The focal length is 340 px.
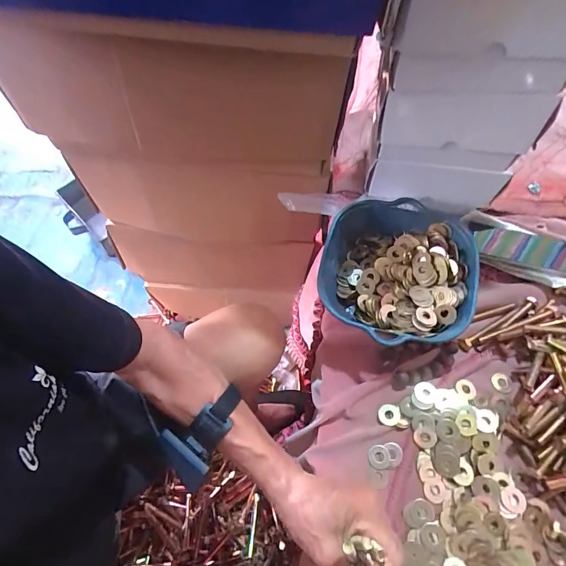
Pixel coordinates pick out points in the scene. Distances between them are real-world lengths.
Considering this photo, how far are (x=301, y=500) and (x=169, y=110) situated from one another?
16.66 inches

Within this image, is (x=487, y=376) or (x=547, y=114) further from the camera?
(x=487, y=376)

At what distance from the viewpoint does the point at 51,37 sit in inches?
13.46

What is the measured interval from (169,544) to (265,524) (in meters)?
0.179

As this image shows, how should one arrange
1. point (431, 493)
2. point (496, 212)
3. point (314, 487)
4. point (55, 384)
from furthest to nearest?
point (496, 212) > point (431, 493) > point (314, 487) > point (55, 384)

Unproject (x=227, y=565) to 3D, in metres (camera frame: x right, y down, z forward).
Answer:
(-0.097, 0.494, 0.599)

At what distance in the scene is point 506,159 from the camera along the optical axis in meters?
0.427

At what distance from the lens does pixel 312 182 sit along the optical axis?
0.493 metres

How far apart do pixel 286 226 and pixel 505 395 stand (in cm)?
39.8

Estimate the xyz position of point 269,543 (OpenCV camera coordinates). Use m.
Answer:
(-0.024, 0.474, 0.623)

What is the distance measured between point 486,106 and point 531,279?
0.247 meters

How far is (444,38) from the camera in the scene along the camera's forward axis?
307 millimetres

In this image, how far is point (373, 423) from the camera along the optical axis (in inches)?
16.16

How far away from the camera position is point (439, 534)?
1.173 ft

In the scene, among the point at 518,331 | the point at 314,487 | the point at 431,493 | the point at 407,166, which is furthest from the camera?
the point at 407,166

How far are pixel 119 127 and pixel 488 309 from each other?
20.98 inches

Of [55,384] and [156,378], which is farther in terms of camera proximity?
[156,378]

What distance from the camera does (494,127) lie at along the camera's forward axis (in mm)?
392

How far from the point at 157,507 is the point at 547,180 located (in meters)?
0.913

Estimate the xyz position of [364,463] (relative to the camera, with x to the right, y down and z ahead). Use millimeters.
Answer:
(94, 209, 397)

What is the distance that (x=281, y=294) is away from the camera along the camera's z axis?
0.825m

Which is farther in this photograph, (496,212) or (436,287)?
(496,212)

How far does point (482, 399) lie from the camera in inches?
16.31
